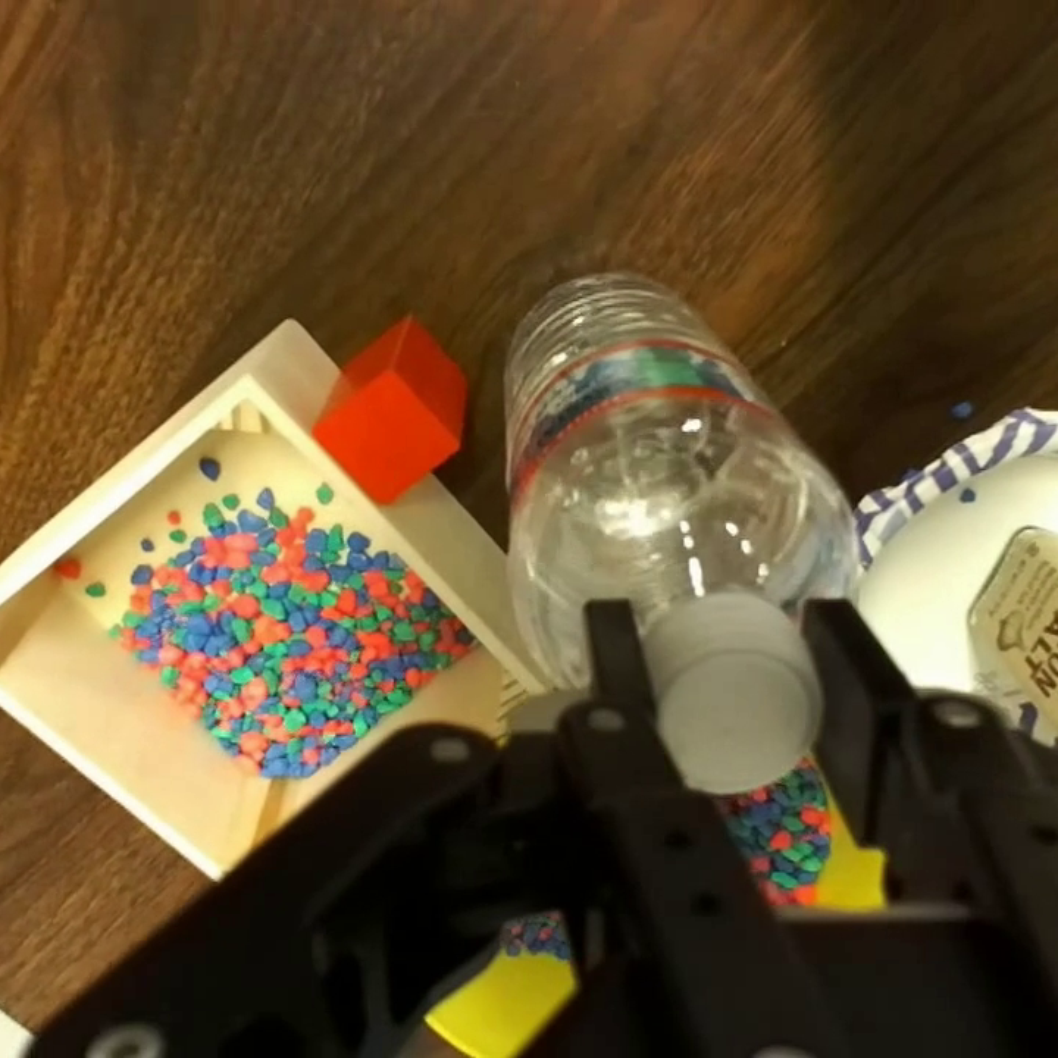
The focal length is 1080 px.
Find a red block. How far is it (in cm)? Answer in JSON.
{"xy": [388, 428], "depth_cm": 29.1}
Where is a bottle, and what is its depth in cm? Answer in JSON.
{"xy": [682, 516], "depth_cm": 18.5}
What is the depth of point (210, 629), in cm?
38.0
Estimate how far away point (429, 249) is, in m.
0.331
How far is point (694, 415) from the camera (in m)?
0.197
